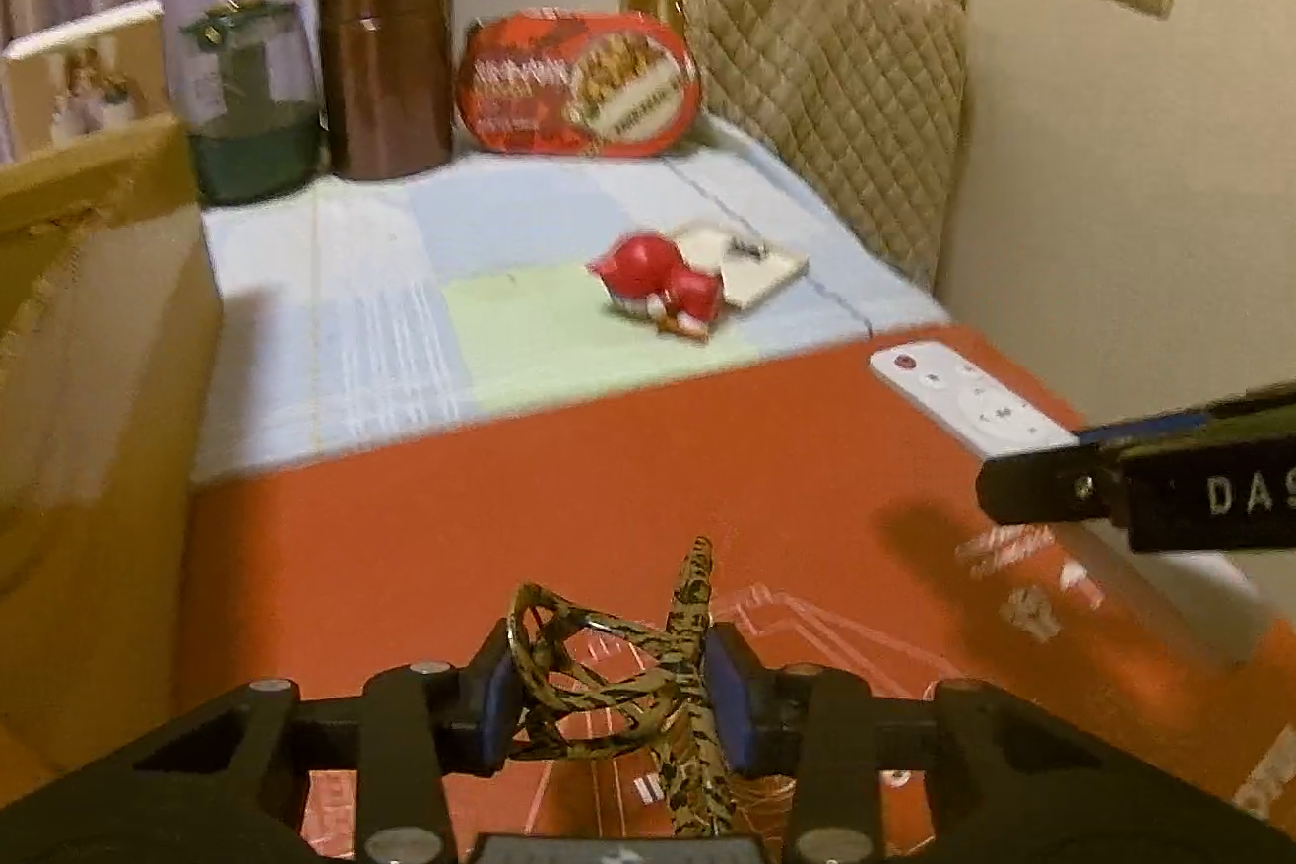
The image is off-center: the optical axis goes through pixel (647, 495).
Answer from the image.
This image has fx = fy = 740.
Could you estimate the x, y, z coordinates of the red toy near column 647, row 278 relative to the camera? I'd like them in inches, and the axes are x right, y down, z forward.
[0.5, -3.7, 14.9]
